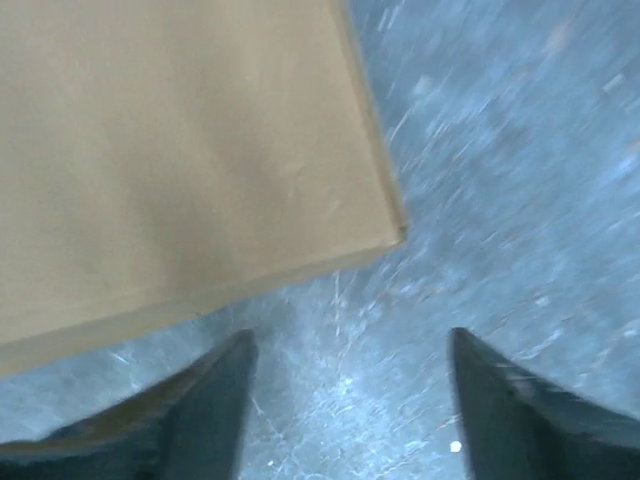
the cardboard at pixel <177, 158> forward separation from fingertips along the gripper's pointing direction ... 7.5 cm
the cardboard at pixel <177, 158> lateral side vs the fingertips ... left
